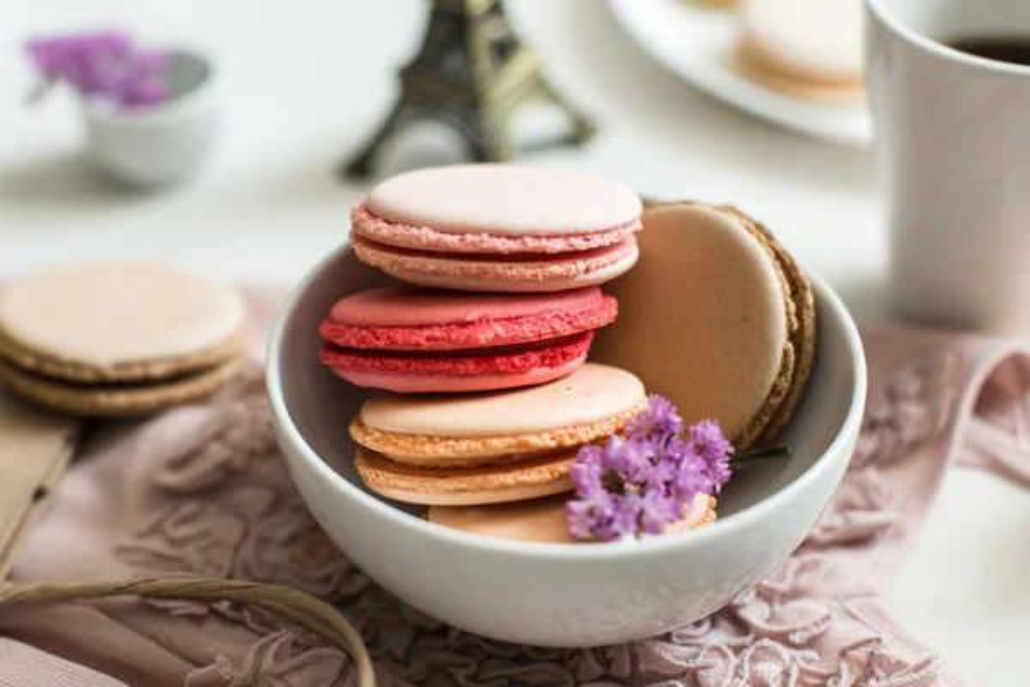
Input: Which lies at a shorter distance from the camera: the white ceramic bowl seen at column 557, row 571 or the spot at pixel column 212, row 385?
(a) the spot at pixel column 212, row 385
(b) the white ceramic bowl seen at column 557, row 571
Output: b
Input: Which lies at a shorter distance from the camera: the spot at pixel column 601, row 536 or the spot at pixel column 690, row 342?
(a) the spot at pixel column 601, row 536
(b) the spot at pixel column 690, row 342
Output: a
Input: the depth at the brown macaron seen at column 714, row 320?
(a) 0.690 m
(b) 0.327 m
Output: b
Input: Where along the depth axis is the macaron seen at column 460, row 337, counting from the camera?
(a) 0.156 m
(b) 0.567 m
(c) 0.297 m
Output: c
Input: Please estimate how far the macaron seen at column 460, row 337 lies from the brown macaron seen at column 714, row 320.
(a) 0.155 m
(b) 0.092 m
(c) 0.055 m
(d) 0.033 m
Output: c
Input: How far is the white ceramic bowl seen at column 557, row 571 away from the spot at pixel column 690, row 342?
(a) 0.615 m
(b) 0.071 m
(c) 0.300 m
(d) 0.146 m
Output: b
